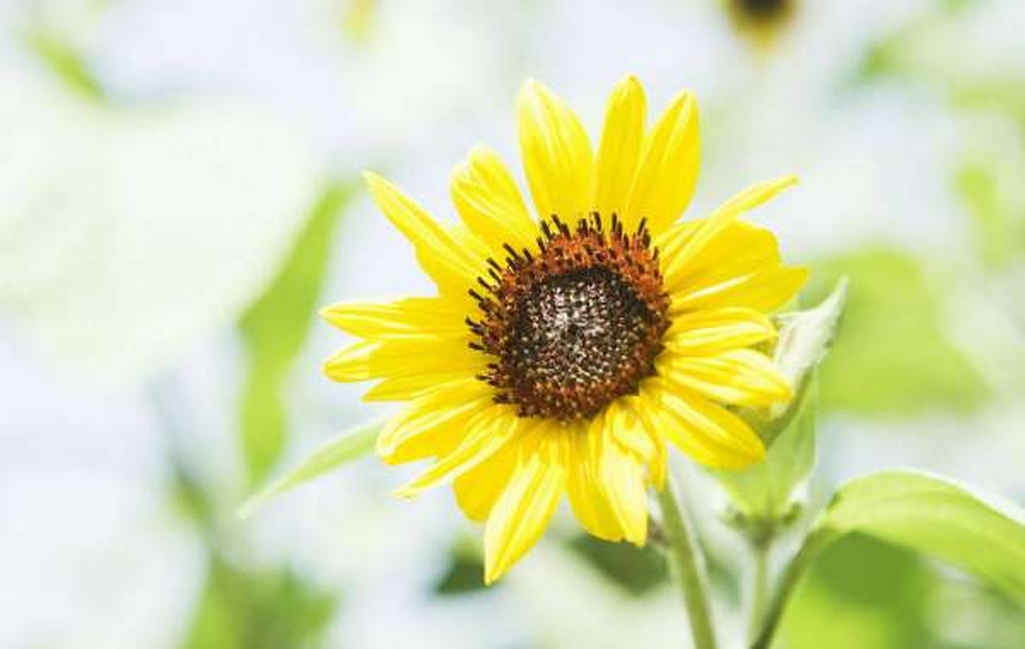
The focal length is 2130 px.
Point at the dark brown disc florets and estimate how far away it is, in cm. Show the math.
Pixel: (571, 318)
Opposite edges: (504, 402), (644, 228)
Span in pixels = √((644 − 504)² + (402 − 228)²) = 223 px
Physical span ≈ 4.3 cm
Distance = focal length × physical span ÷ span in pixels = 2130 × 4.3 ÷ 223 = 41.1 cm
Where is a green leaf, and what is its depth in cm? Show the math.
Pixel: (284, 335)
Opposite edges: (250, 479), (328, 188)
Span in pixels = √((328 − 250)² + (479 − 188)²) = 301 px
Physical span ≈ 8.4 cm
Distance = focal length × physical span ÷ span in pixels = 2130 × 8.4 ÷ 301 = 59.4 cm
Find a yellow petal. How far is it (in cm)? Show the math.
Pixel: (404, 359)
Opposite edges: (325, 364), (484, 354)
Span in pixels = √((484 − 325)² + (364 − 354)²) = 159 px
Physical span ≈ 2.9 cm
Distance = focal length × physical span ÷ span in pixels = 2130 × 2.9 ÷ 159 = 38.8 cm
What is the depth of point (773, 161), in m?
0.730
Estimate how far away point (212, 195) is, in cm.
48.7
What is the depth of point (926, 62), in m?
0.737
